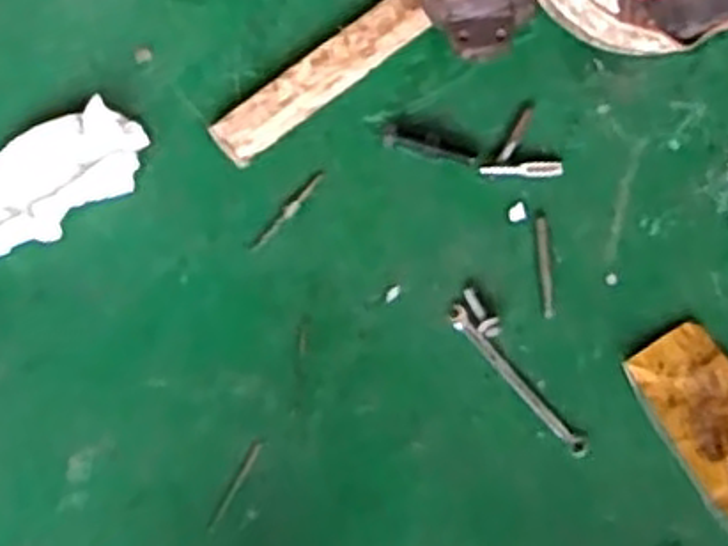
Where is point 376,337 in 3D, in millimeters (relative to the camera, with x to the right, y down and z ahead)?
(9, 44, 758)

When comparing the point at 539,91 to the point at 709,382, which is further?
the point at 539,91

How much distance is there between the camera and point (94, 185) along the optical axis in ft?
2.58

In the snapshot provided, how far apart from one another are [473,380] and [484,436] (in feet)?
0.13

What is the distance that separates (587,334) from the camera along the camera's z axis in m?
0.73

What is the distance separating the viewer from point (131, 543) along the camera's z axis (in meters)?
0.73

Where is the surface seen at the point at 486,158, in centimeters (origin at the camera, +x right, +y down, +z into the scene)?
(8.6, -8.1, 77.6)

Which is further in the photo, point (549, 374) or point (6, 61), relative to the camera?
point (6, 61)

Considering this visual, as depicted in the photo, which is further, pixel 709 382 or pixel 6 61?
pixel 6 61

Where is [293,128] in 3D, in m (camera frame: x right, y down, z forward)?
(-0.050, -0.104, 0.798)

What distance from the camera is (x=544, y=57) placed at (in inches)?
31.20

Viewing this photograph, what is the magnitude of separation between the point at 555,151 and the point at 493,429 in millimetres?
204

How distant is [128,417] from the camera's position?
0.75 metres

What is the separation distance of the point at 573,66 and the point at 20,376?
1.453 feet

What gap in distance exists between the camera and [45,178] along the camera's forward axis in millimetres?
786

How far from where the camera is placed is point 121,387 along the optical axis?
2.486 feet

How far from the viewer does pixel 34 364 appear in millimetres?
772

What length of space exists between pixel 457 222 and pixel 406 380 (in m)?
0.12

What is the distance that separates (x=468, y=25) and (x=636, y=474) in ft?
1.06

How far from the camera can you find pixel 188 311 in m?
0.77

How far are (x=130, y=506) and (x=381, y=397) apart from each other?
17.7cm
